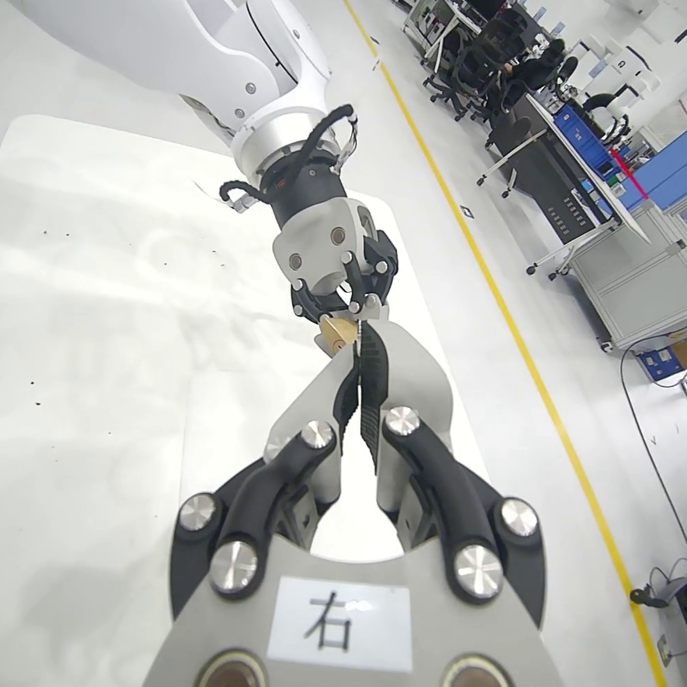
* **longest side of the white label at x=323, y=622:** 0.9 inches
